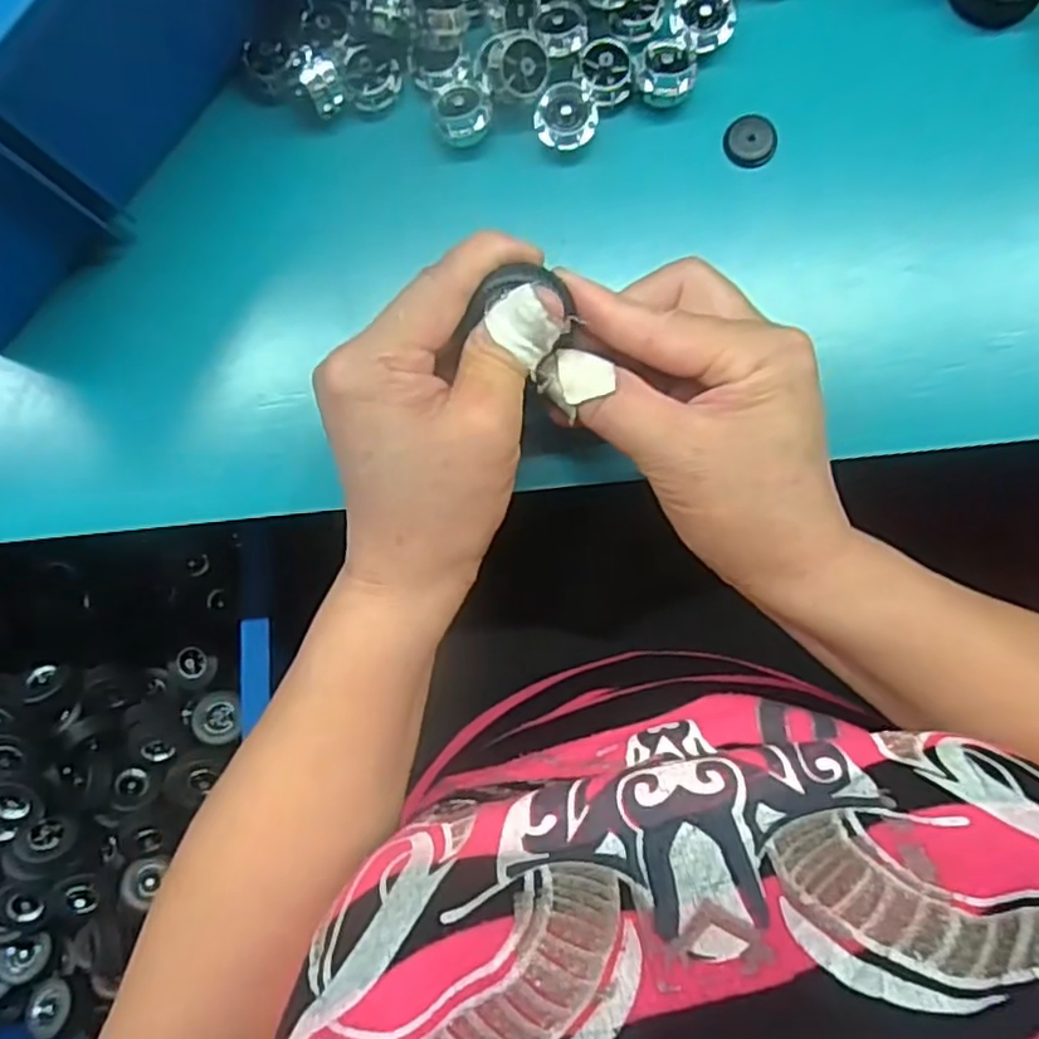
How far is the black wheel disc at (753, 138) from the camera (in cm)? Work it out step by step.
Opposite edges: (722, 141), (778, 141)
Actual size ≈ 2.3 cm
Size in the image = 778 - 722 = 56 px
Focal length ≈ 770 px
Depth = focal length · actual size / size in the image = 770 · 2.3 / 56 = 31.6 cm
